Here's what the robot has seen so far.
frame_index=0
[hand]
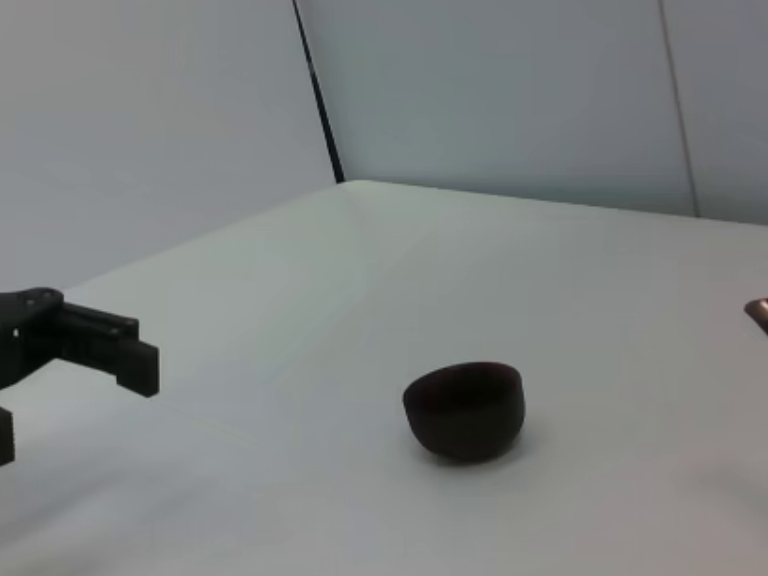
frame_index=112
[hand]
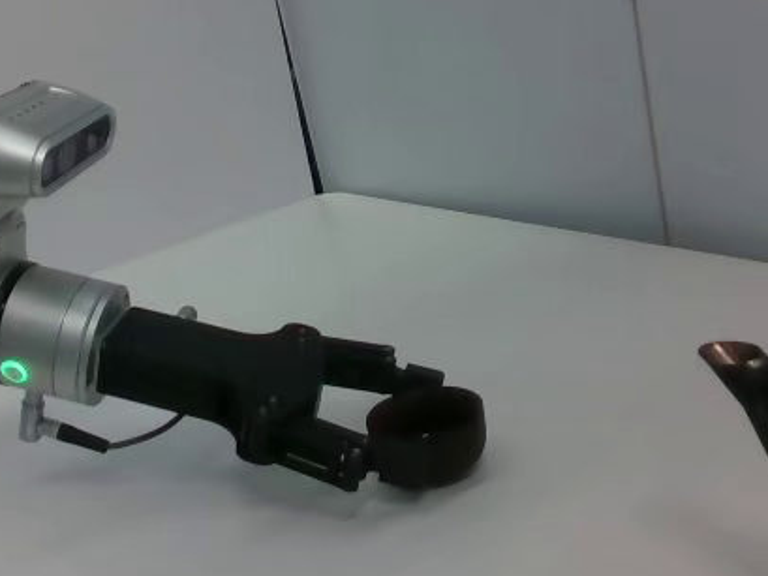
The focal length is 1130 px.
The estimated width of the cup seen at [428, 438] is 2.0 inches.
